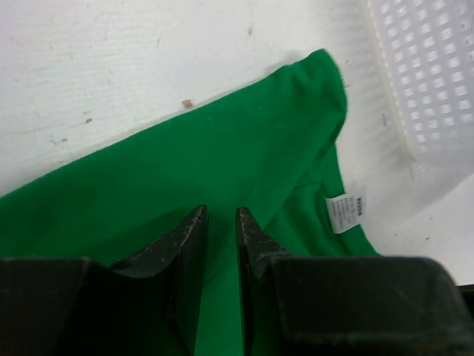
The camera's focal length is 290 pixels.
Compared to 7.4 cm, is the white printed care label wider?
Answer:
No
